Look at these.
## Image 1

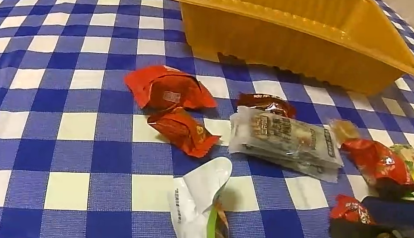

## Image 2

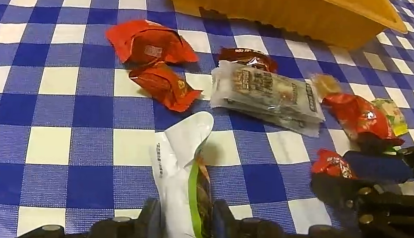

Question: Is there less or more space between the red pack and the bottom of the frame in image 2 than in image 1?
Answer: more

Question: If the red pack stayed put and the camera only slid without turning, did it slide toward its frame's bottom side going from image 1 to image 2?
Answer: yes

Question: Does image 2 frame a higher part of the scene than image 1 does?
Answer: no

